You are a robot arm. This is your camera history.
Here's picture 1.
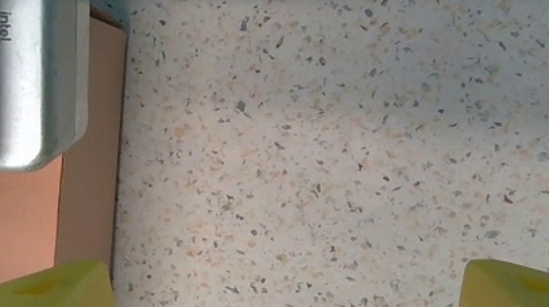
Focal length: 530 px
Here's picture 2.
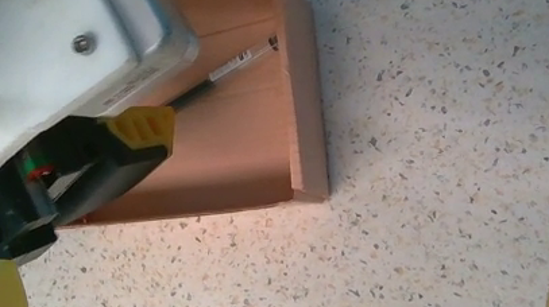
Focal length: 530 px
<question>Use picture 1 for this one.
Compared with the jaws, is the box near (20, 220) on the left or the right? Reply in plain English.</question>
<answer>To bring the tool in line with the box near (20, 220), nudge it left.</answer>
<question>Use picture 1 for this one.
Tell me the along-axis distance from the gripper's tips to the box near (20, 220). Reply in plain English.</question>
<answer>Along where the gripper points, the separation between its tips and the box near (20, 220) is 103 millimetres.</answer>
